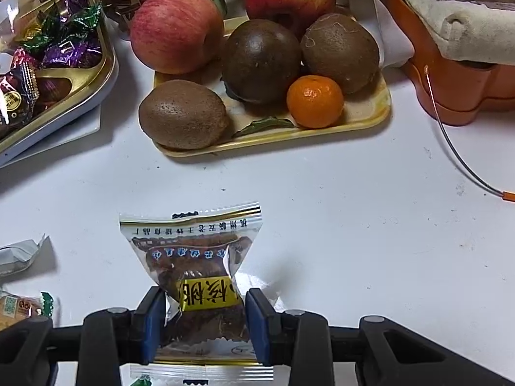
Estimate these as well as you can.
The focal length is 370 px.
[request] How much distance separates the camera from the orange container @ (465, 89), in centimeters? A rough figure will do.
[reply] Approx. 20 centimeters.
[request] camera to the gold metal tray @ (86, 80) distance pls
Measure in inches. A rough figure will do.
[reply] Approx. 11 inches.
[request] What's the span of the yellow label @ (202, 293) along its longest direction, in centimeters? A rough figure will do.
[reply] Approx. 2 centimeters.
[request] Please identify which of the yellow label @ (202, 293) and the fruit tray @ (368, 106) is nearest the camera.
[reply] The yellow label.
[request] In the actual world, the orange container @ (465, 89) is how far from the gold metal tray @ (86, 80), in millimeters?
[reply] Approx. 285 millimeters.
